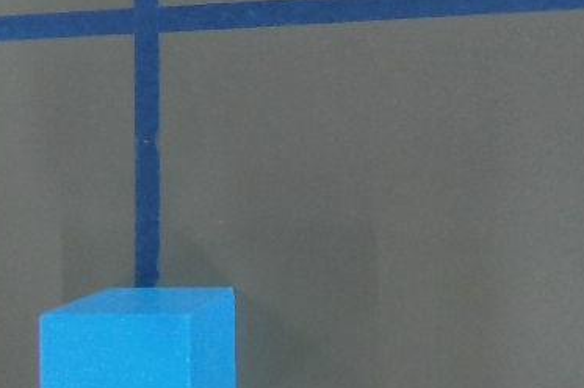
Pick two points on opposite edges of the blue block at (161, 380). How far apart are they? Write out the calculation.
True span ≈ 6.5 cm
Edges: (41, 380), (234, 380)
Apparent span = 234 − 41 = 193 px
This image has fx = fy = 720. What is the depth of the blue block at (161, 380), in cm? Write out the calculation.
Depth = focal length × true span / apparent span = 720 × 6.5 / 193 = 24.2 cm
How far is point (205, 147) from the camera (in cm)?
27.3
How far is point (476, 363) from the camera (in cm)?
25.6
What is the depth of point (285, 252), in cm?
26.7
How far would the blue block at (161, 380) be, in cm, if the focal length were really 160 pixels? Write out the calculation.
Depth = focal length × true span / apparent span = 160 × 6.5 / 193 = 5.4 cm
